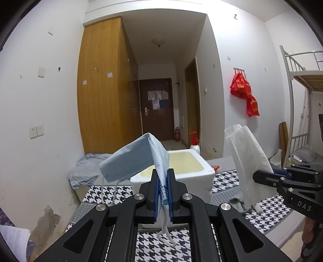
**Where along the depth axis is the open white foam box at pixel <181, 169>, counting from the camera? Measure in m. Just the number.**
0.396

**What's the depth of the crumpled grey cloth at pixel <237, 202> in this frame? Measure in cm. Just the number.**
30.6

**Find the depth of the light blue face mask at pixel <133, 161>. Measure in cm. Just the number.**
13.9

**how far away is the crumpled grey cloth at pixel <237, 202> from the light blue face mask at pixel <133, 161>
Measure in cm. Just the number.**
36.4

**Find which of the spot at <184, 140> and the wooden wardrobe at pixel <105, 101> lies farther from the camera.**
spot at <184, 140>

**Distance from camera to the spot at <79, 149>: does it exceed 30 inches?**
Yes

